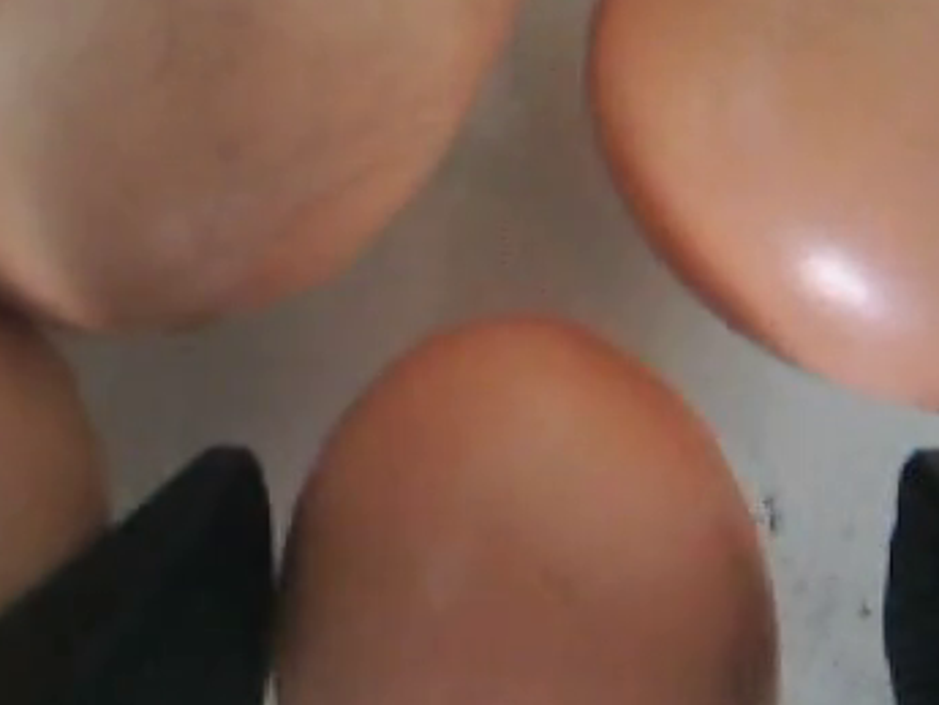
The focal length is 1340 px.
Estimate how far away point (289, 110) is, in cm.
8.9
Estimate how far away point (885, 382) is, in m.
0.106
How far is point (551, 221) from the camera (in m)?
0.141
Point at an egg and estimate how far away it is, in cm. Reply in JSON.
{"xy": [526, 684], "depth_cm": 9.4}
